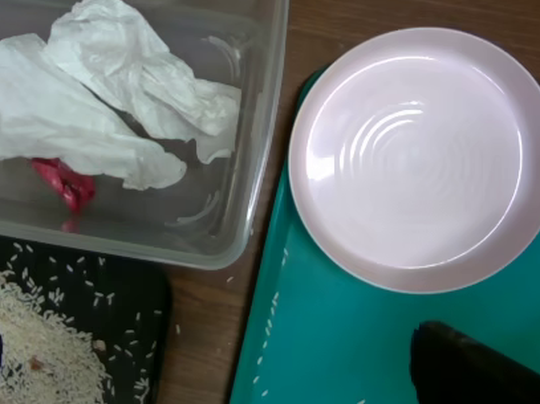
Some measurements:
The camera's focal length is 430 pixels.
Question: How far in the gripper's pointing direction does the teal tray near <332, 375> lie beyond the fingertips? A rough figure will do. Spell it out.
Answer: fifteen centimetres

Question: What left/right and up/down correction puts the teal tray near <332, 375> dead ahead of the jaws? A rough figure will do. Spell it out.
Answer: right: nine centimetres / down: twenty centimetres

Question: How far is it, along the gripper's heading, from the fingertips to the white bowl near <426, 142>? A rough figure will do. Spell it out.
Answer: twenty-three centimetres

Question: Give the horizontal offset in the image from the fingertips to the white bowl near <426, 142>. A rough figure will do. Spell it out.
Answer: right: sixteen centimetres

